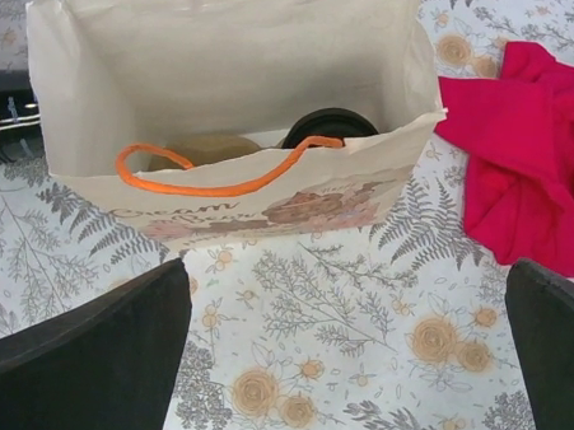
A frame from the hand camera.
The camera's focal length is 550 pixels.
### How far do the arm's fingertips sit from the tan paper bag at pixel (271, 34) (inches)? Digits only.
11.2

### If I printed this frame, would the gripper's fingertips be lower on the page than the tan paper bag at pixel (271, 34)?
yes

